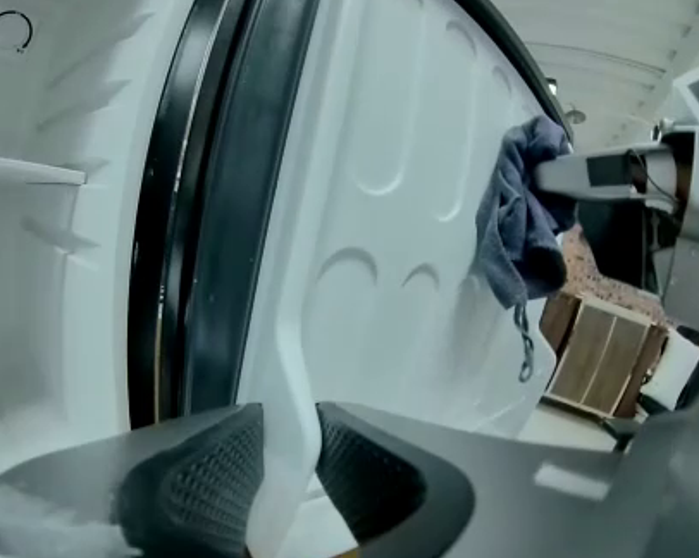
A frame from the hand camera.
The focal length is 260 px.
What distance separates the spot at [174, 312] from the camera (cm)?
8.8 cm
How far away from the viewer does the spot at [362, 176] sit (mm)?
126 mm
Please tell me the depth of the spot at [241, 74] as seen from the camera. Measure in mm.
72 mm
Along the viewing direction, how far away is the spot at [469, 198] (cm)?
18.3 cm
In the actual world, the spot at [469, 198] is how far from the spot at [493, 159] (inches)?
1.9 in
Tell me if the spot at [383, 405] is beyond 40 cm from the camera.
no
